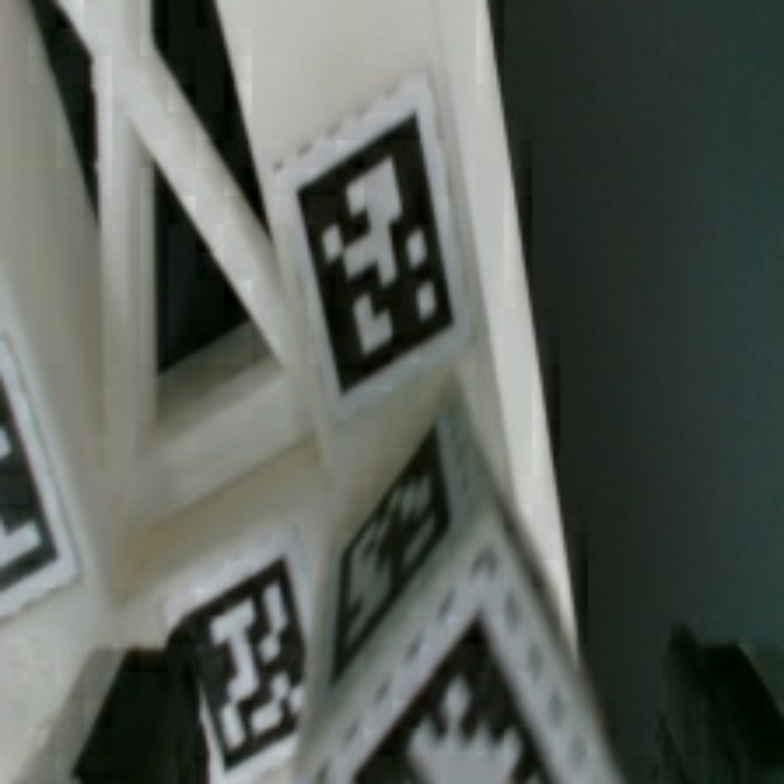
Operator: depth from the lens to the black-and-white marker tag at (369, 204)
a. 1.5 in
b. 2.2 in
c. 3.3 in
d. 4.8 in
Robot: c.
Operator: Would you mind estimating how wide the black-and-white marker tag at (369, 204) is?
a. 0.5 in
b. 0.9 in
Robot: b.
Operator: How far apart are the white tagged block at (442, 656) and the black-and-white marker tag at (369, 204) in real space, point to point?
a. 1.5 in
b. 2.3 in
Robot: a.
